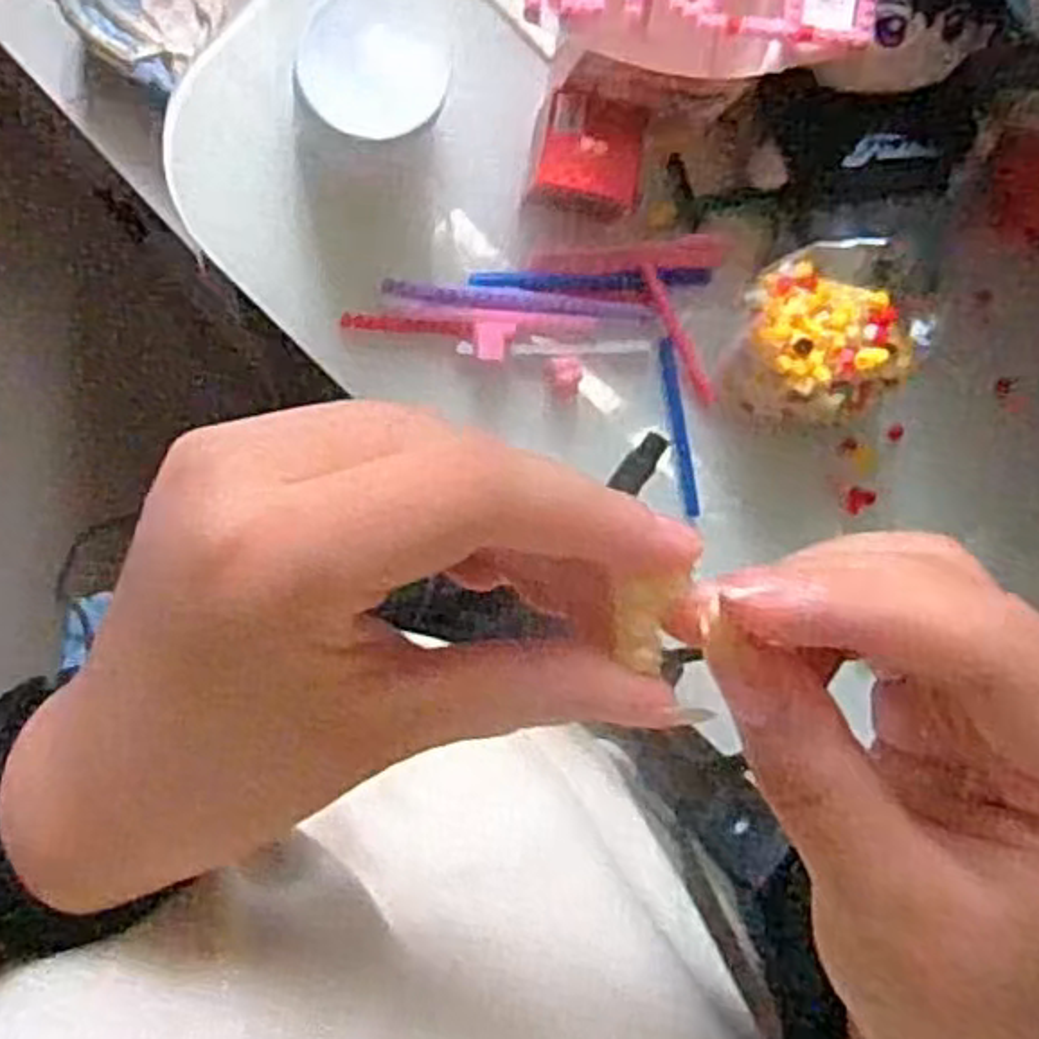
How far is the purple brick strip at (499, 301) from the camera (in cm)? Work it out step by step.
Edges: (380, 288), (650, 312)
Actual size ≈ 15.0 cm
Size in pixels = √((650 - 380)² + (312 - 288)²) = 271 px
Focal length ≈ 1100 px
Distance from the camera = focal length · actual size / size in pixels = 1100 · 15.0 / 271 = 60.9 cm
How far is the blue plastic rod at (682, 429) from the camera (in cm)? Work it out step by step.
Edges: (664, 339), (692, 520)
Actual size ≈ 10.3 cm
Size in pixels = √((692 - 664)² + (520 - 339)²) = 183 px
Distance from the camera = focal length · actual size / size in pixels = 1100 · 10.3 / 183 = 61.9 cm
